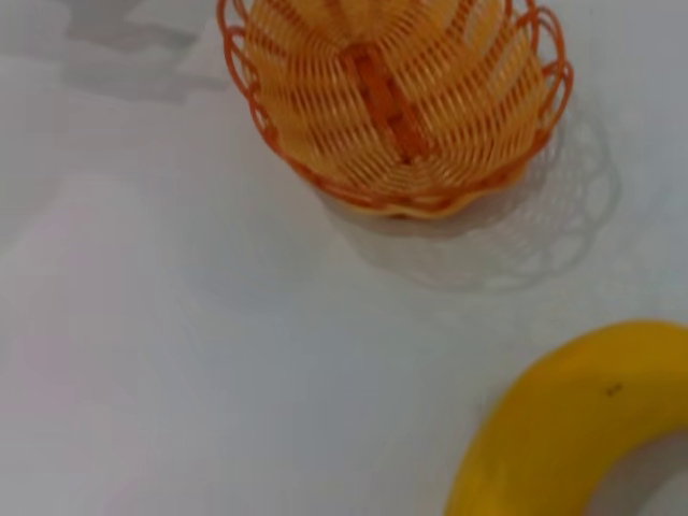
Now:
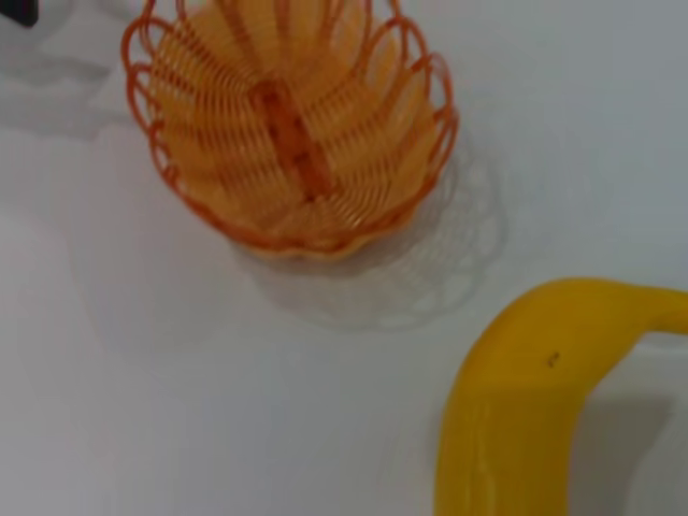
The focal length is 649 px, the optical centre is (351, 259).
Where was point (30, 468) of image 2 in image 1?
[132, 421]
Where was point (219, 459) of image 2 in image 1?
[319, 419]
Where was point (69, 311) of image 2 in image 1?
[166, 270]
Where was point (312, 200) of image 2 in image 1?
[408, 161]
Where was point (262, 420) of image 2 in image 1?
[361, 382]
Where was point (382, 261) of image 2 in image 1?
[482, 223]
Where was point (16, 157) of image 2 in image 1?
[112, 121]
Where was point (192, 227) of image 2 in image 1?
[285, 188]
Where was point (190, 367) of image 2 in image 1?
[287, 326]
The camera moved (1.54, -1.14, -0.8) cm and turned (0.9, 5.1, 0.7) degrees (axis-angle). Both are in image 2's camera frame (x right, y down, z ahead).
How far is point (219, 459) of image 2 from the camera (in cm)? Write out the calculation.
In image 1: (319, 419)
Lens distortion: small
Without the rotation = (319, 419) rotated by (-0.9, -5.1, -0.7) degrees = (262, 432)
Shift in x = 262 - 219 = 43 px
Pixels from centre = 262 - 351 = -89 px
Depth = (focal length × move right - pixels from centre × move ahead) / shift = (649 × 1.54 - (-89) × (-0.8)) / 43 = (999.46 - 71.2) / 43 = 928.26 / 43 = 21.6 cm
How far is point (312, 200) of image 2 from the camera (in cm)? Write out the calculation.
In image 1: (408, 161)
Lens distortion: small
Without the rotation = (408, 161) rotated by (-0.9, -5.1, -0.7) degrees = (349, 171)
Shift in x = 349 - 312 = 37 px
Pixels from centre = 349 - 351 = -2 px
Depth = (focal length × move right - pixels from centre × move ahead) / shift = (649 × 1.54 - (-2) × (-0.8)) / 37 = (999.46 - 1.6) / 37 = 997.86 / 37 = 27.0 cm
